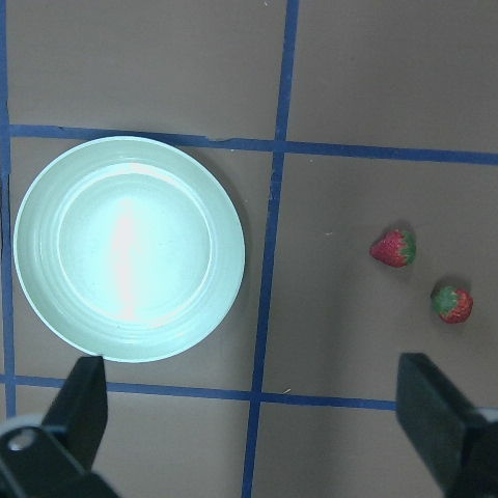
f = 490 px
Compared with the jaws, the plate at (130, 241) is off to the left.
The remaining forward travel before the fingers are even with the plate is 274 millimeters.
